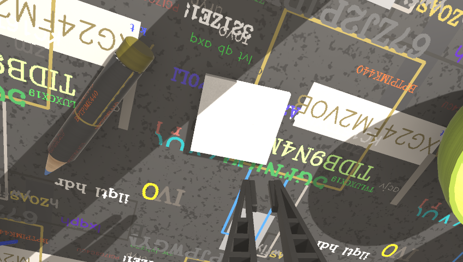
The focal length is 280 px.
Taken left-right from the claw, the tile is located 0.9 cm to the left.
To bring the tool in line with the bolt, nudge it left.
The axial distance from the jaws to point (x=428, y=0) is 7.1 cm.
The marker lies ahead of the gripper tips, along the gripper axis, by 4.6 cm.
